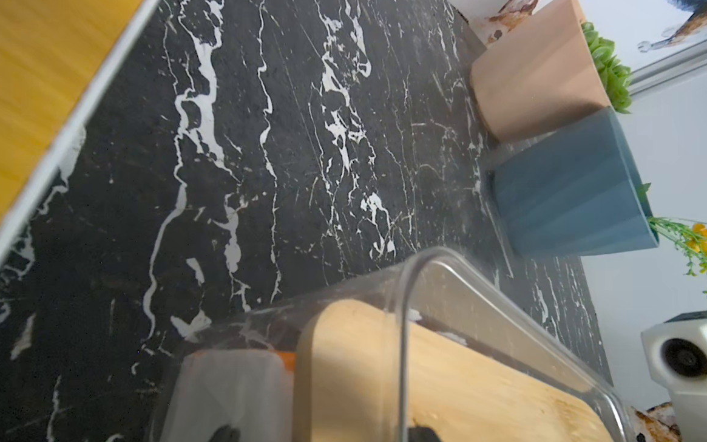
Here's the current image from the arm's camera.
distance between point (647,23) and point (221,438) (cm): 80
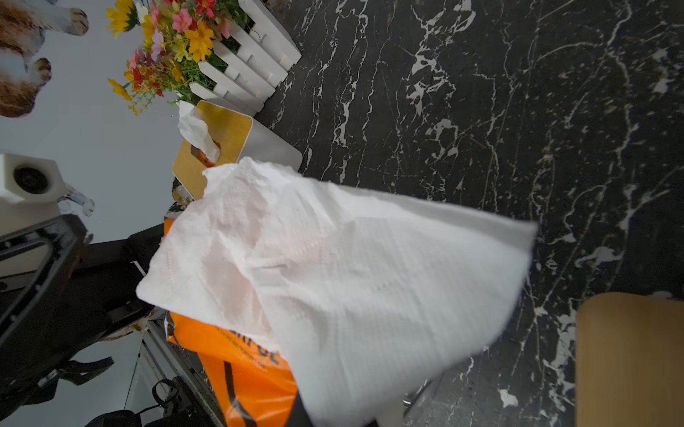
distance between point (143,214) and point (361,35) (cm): 57
